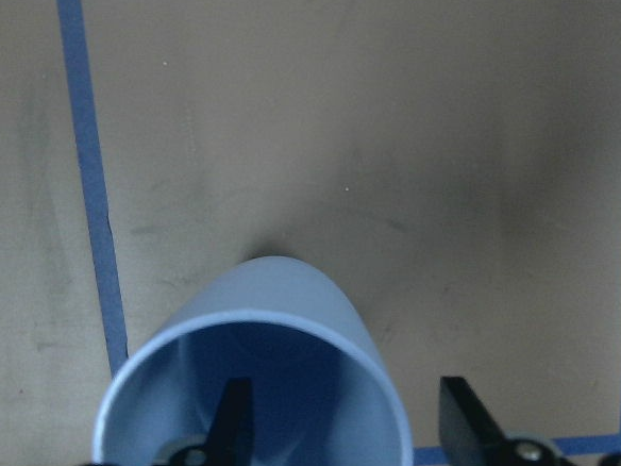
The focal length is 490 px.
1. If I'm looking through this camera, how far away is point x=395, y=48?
Estimated at 20.2cm.
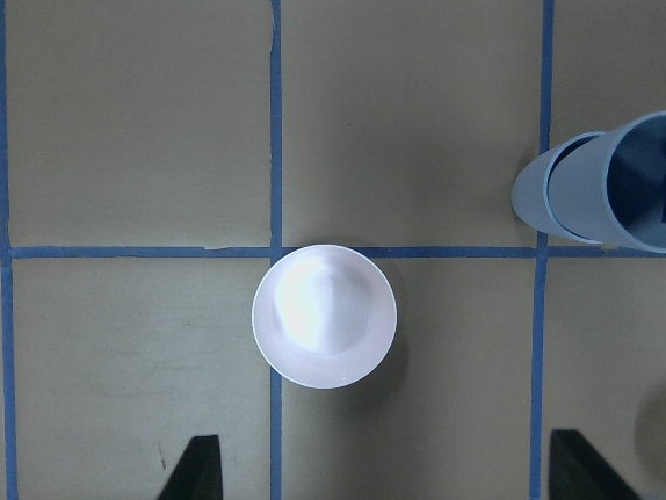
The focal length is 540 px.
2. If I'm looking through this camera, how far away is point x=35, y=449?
Estimated at 49.2cm.
